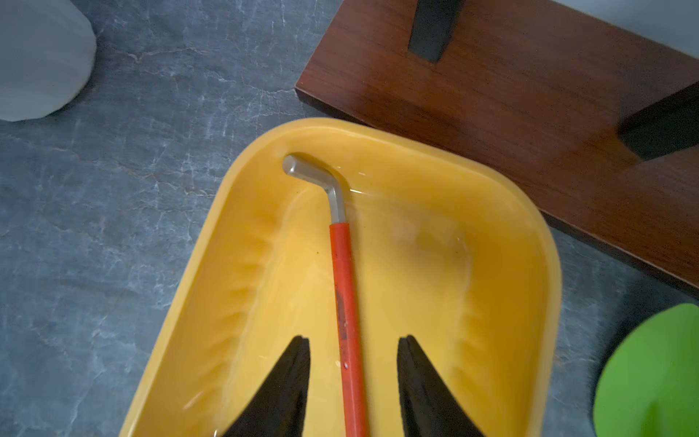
I want the one farther from the camera, the point at (x=125, y=156) or the point at (x=251, y=341). Return JSON.
=> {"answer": "point at (x=125, y=156)"}
Work out how far the point at (x=251, y=341) is from the point at (x=222, y=375). In cm, please. Return JSON.
=> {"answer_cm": 2.3}
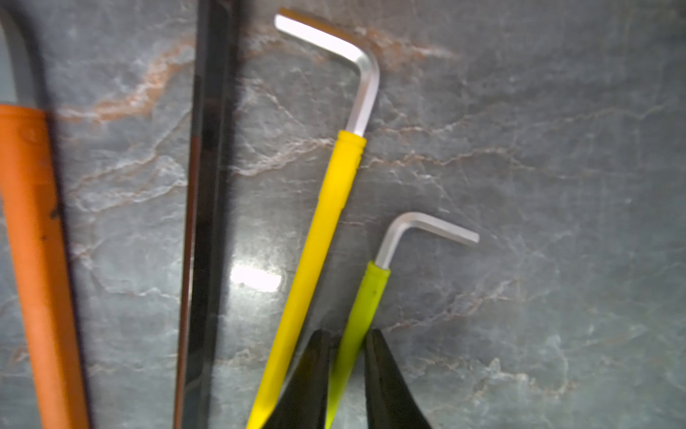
Work out how far the point at (x=247, y=218) is from the point at (x=429, y=139). In cm, please. Return JSON.
=> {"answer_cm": 7.1}
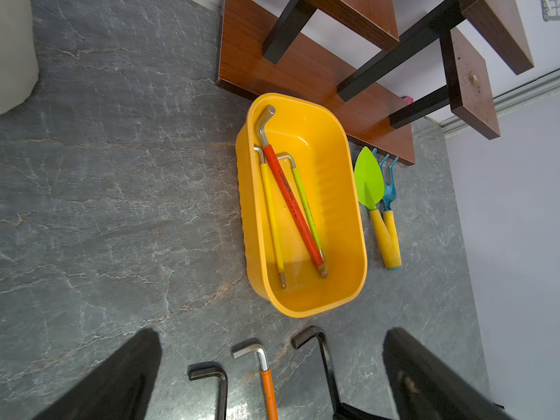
Work out how far the point at (x=356, y=260) is from the point at (x=340, y=278). In cm, please. Return JSON.
=> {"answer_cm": 3.2}
